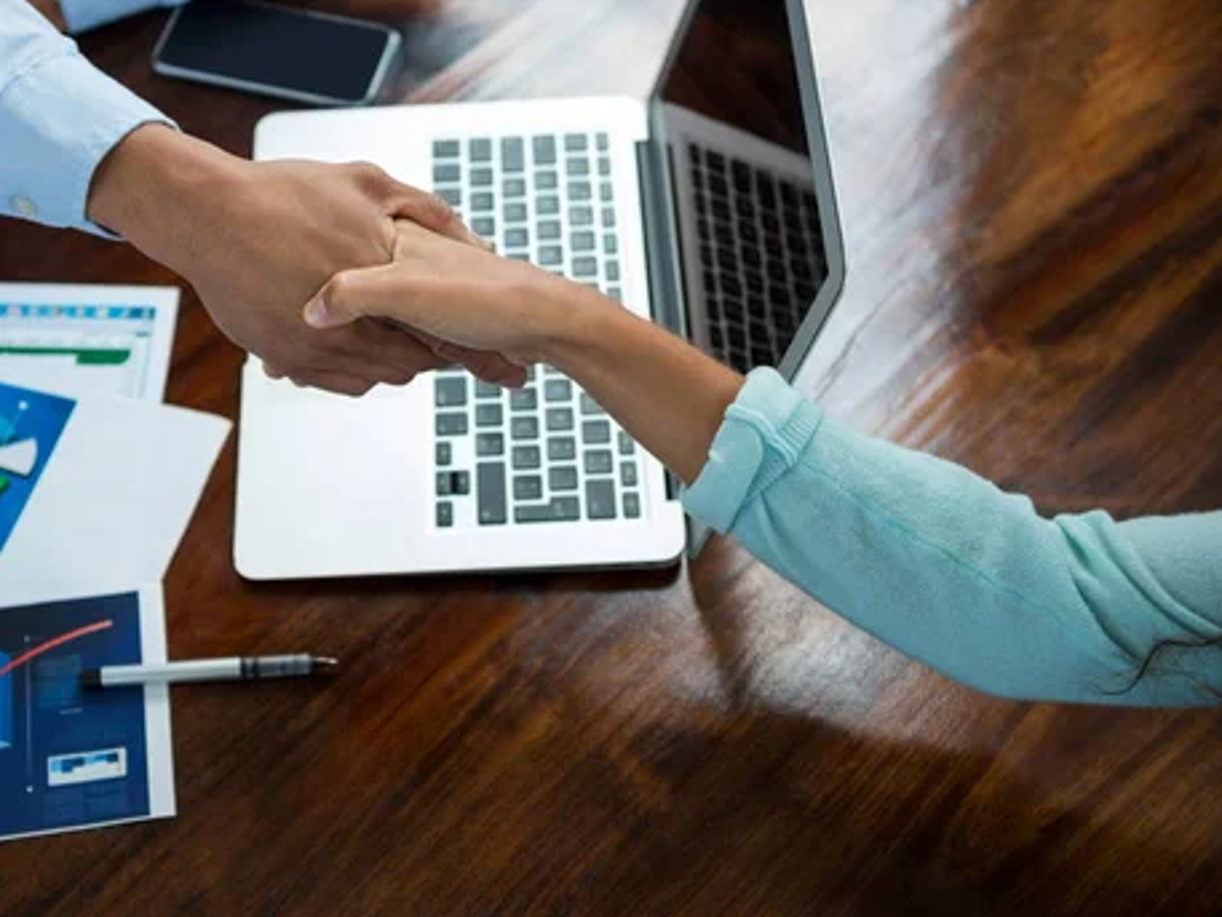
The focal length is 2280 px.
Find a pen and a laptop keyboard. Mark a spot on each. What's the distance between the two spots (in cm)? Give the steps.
Pen: pixel (209, 672), depth ≈ 115.7 cm
Laptop keyboard: pixel (549, 413), depth ≈ 122.6 cm
Gap in the image plane ≈ 21.9 cm
Depth gap = 122.6 - 115.7 = 6.9 cm
Distance = √(gap in the image plane² + depth gap²) = √(21.9² + 6.9²) = 23.0 cm
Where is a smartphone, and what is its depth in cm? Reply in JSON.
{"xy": [279, 52], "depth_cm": 134.4}
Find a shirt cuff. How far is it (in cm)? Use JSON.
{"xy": [54, 143], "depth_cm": 119.7}
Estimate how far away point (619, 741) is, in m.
1.15
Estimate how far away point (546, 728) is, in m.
1.15
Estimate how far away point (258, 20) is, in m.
1.36
